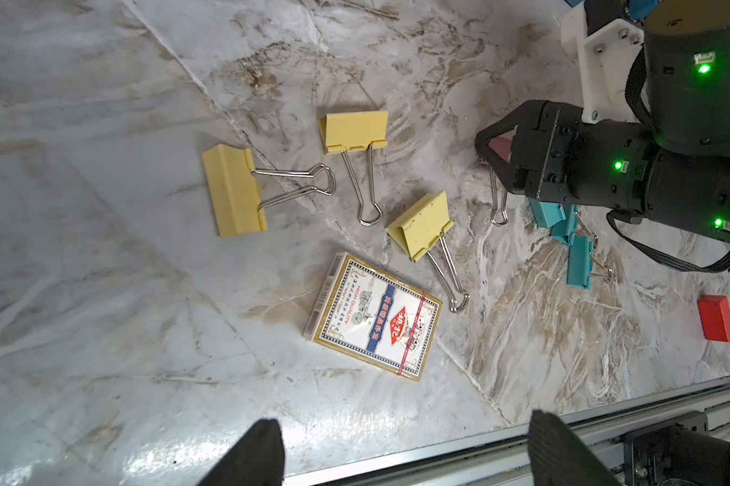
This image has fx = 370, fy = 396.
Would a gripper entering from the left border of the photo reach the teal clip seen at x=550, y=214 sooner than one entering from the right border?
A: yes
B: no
B: no
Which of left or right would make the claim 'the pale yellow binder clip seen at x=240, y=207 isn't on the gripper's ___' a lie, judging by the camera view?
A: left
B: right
A: left
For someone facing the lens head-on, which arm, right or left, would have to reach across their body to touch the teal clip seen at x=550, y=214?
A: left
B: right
B: right
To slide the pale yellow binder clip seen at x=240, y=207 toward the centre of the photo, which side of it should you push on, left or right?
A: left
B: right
A: left
